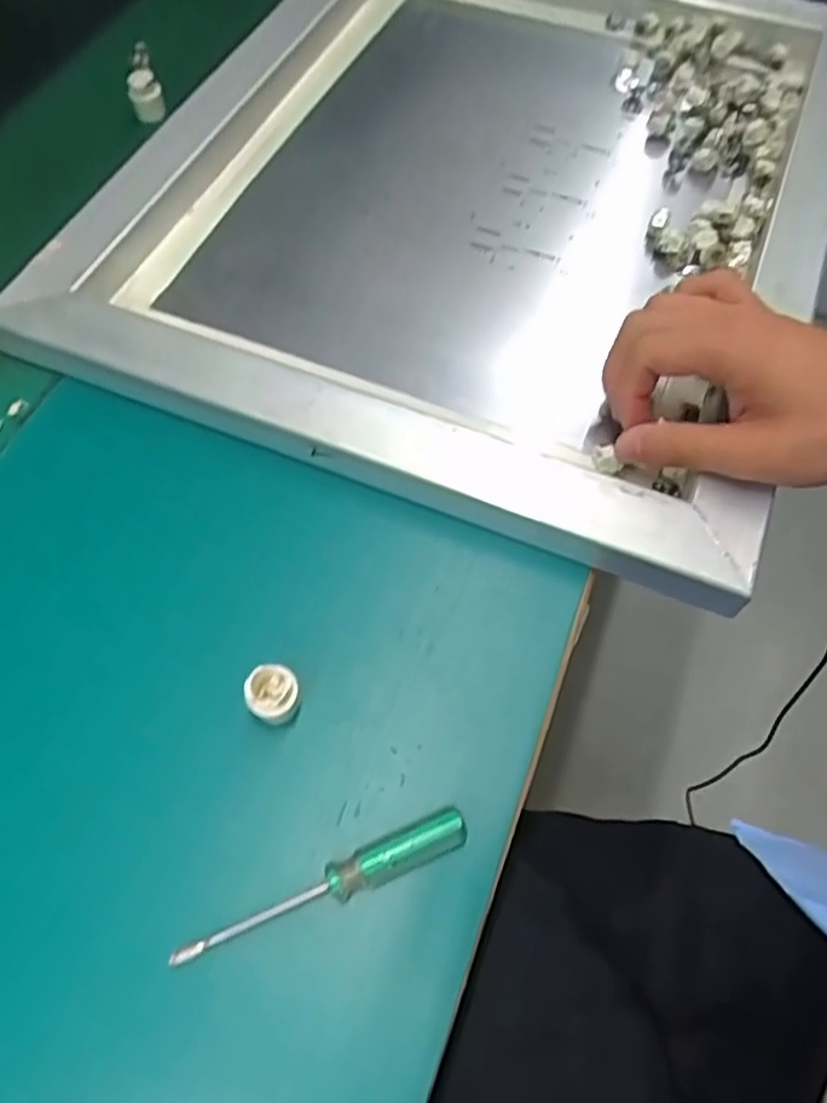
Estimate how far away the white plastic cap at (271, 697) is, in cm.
30.4
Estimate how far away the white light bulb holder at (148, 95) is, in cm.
51.7
